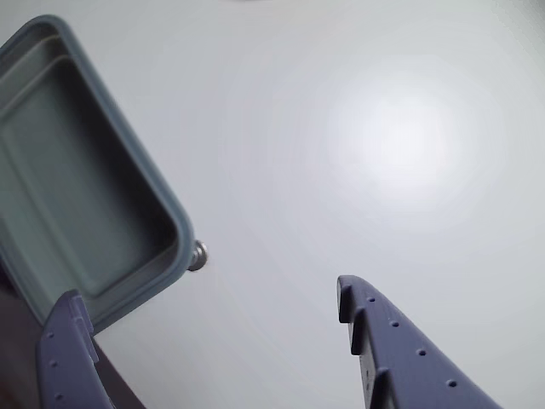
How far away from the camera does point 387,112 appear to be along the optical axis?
0.312 m

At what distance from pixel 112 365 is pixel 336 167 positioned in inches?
8.56

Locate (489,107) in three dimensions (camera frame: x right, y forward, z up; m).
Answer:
(0.134, 0.314, 0.069)

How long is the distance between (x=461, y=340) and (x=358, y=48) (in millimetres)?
217

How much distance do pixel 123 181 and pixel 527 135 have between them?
0.982 feet

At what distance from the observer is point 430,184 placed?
308 millimetres

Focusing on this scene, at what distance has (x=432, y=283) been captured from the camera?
30.1 centimetres

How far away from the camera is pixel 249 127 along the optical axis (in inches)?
12.17

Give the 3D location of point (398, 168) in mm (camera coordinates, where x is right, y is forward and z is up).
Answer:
(62, 309, 22)

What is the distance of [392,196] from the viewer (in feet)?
1.007

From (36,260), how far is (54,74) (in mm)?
152

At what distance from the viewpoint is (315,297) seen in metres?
0.300

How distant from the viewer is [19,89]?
0.311m

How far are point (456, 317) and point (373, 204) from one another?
98 millimetres

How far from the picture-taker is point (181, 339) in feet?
0.976

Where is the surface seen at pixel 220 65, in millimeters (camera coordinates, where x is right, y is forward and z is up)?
(-61, 313, 96)

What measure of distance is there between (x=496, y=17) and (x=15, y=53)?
388 millimetres

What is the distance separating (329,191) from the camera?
0.307 metres
